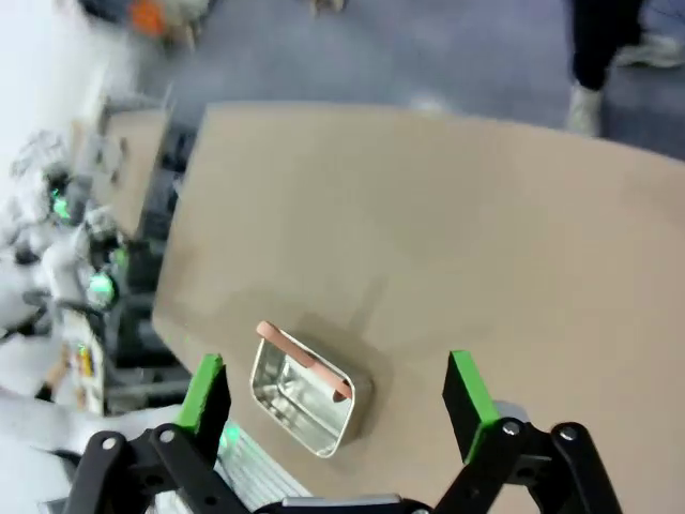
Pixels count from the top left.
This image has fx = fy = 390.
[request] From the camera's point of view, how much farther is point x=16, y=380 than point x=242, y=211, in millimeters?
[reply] 1956
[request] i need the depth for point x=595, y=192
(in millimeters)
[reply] 351
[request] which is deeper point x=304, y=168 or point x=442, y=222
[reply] point x=304, y=168
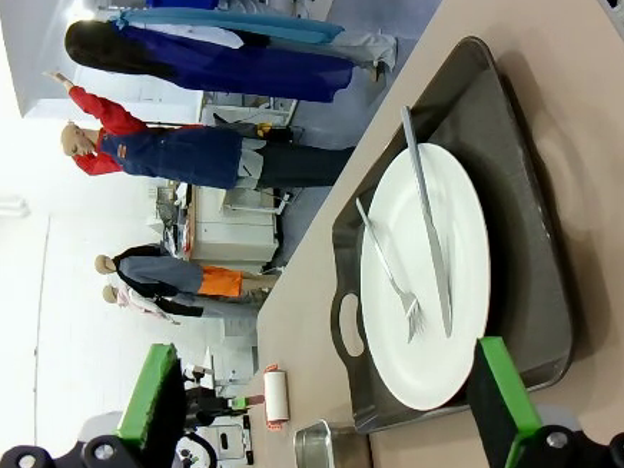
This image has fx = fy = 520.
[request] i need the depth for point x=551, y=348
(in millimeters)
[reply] 334
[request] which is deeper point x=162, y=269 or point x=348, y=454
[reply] point x=162, y=269
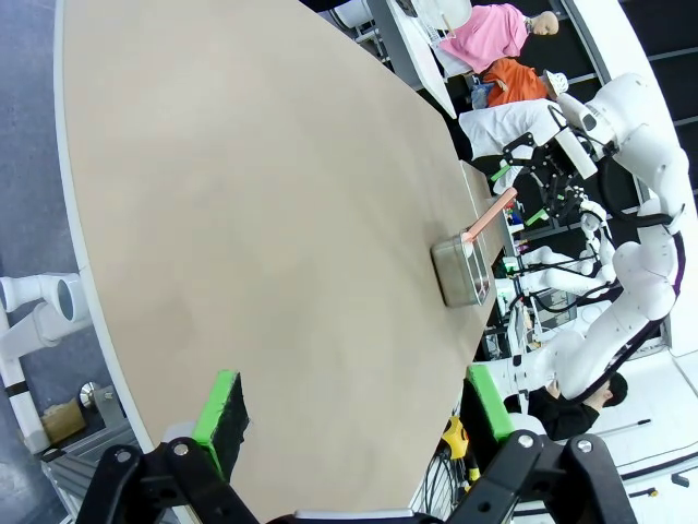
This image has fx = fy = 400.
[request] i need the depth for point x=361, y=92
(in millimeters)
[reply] 539
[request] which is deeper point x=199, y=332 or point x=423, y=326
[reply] point x=423, y=326
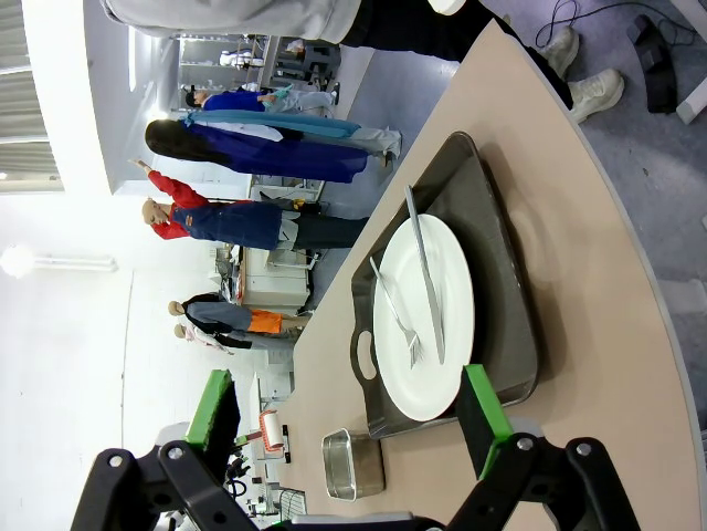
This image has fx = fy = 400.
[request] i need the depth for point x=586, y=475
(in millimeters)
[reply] 75
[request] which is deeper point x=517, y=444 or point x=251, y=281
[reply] point x=251, y=281
